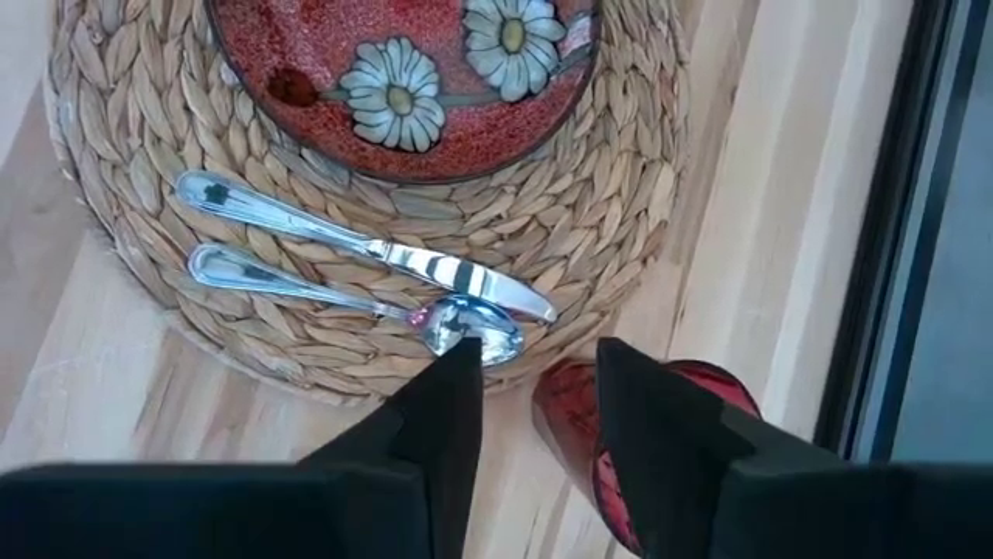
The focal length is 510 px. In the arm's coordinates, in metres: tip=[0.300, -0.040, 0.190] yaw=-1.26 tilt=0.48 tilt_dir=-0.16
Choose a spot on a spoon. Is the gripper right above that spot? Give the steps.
Spoon: at (456, 317)
Spot straight below the gripper: (439, 331)
Offset right in the image ≈ 0.007 m
Offset up in the image ≈ 0.008 m
Image right, in the arm's axes = (cos(yaw), sin(yaw)) = (cos(-1.26), sin(-1.26)) = (0.306, -0.952)
Image up, in the arm's axes = (-sin(yaw), cos(yaw)) = (0.952, 0.306)
Move = offset right × image right + offset up × image up = 0.007 × (0.306, -0.952) + 0.008 × (0.952, 0.306) = (0.010, -0.004) m
Goal = tip + move = (0.300, -0.040) + (0.010, -0.004) = (0.310, -0.044) m
Length of the move = √(0.010² + (-0.004)²) = 0.011 m
Lined up (within 0.02 m)? 0.011 < 0.02, so yes
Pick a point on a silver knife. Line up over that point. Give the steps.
Silver knife: at (208, 191)
Spot straight below the gripper: (439, 331)
Offset right in the image ≈ -0.123 m
Offset up in the image ≈ 0.073 m
Image right, in the arm's axes = (cos(yaw), sin(yaw)) = (cos(-1.26), sin(-1.26)) = (0.306, -0.952)
Image up, in the arm's axes = (-sin(yaw), cos(yaw)) = (0.952, 0.306)
Move = offset right × image right + offset up × image up = -0.123 × (0.306, -0.952) + 0.073 × (0.952, 0.306) = (0.032, 0.139) m
Goal = tip + move = (0.300, -0.040) + (0.032, 0.139) = (0.332, 0.099) m
Length of the move = √(0.032² + 0.139²) = 0.143 m
Lined up before the move (within 0.02 m)? 0.143 ≥ 0.02, so no
